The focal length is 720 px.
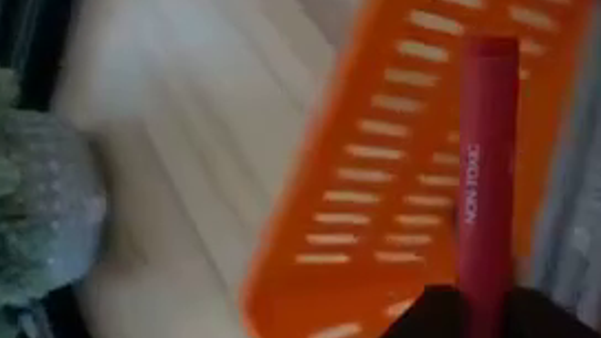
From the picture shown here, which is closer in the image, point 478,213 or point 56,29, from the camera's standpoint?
point 478,213

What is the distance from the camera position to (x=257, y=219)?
29.1 cm

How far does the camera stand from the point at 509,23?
0.542ft

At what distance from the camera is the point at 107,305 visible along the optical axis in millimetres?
409

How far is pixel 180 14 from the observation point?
1.107ft

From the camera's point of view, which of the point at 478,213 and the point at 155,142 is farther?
the point at 155,142

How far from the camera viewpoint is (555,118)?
0.580ft

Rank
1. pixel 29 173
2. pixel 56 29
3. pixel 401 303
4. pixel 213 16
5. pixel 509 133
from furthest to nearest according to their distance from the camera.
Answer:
1. pixel 56 29
2. pixel 29 173
3. pixel 213 16
4. pixel 401 303
5. pixel 509 133

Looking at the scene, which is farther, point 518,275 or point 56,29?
point 56,29

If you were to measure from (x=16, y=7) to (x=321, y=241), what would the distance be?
33.3 cm

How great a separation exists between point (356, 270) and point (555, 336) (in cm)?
12.4

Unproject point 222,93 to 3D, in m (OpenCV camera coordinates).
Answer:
(-0.031, -0.031, 0.310)

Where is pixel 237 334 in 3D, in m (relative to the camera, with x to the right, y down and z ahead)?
(-0.025, 0.069, 0.305)

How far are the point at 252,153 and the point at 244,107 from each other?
1.9cm

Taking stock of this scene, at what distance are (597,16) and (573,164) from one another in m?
0.036

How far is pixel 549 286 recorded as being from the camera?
0.172 metres

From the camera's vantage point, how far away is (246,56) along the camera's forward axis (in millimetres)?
295

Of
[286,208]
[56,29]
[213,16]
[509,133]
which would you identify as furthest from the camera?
[56,29]

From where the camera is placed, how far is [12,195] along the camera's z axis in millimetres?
346

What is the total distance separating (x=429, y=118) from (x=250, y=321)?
2.78 inches

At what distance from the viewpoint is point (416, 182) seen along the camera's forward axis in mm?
190

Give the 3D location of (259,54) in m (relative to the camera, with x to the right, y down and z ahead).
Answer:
(-0.014, -0.044, 0.287)

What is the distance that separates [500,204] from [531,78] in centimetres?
9.7
